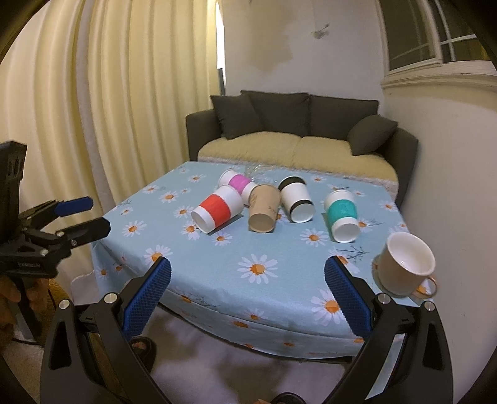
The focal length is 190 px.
- the brown paper cup seen at (x=264, y=197) measured length (mm): 104
- the brown paper cup seen at (x=264, y=197) vs the beige mug seen at (x=397, y=275) farther: brown paper cup
- the brown paper cup seen at (x=264, y=197) grasp width (mm): 56
- Euclidean the brown paper cup seen at (x=264, y=197)–the beige mug seen at (x=397, y=275) (mm): 282
